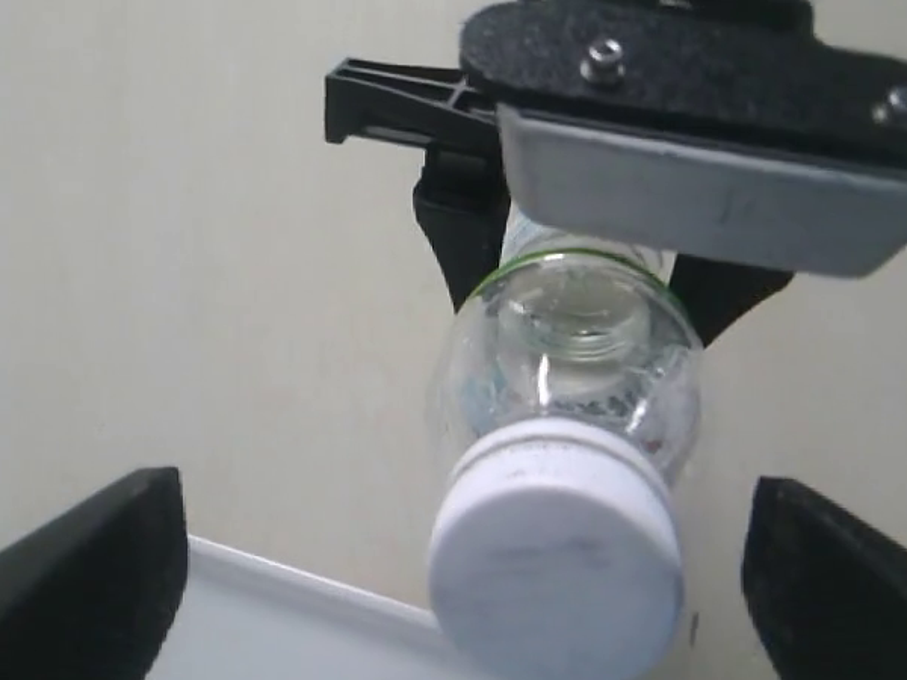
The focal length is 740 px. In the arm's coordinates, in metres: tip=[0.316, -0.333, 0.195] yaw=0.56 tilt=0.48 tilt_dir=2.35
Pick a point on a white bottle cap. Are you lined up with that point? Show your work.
White bottle cap: at (555, 559)
Spot straight below the gripper: (477, 527)
Gap right in the picture ≈ 0.012 m
Gap up in the picture ≈ -0.002 m
Picture right, in the arm's axes = (cos(yaw), sin(yaw)) = (cos(0.56), sin(0.56)) = (0.847, 0.531)
Picture up, in the arm's axes = (-sin(yaw), cos(yaw)) = (-0.531, 0.847)
Move = gap right × picture right + gap up × picture up = 0.012 × (0.847, 0.531) + (-0.002) × (-0.531, 0.847) = (0.011, 0.005) m
Goal = tip + move = (0.316, -0.333) + (0.011, 0.005) = (0.327, -0.328) m
Length of the move = √(0.011² + 0.005²) = 0.012 m
Lined up (within 0.02 m)? 0.012 < 0.02, so yes
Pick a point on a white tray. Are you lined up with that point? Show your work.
White tray: at (274, 642)
Spot straight below the gripper: (477, 527)
Gap right in the picture ≈ -0.120 m
Gap up in the picture ≈ -0.091 m
Picture right, in the arm's axes = (cos(yaw), sin(yaw)) = (cos(0.56), sin(0.56)) = (0.847, 0.531)
Picture up, in the arm's axes = (-sin(yaw), cos(yaw)) = (-0.531, 0.847)
Move = gap right × picture right + gap up × picture up = -0.120 × (0.847, 0.531) + (-0.091) × (-0.531, 0.847) = (-0.053, -0.141) m
Goal = tip + move = (0.316, -0.333) + (-0.053, -0.141) = (0.263, -0.474) m
Length of the move = √((-0.053)² + (-0.141)²) = 0.151 m
Lined up (within 0.02 m)? 0.151 ≥ 0.02, so no
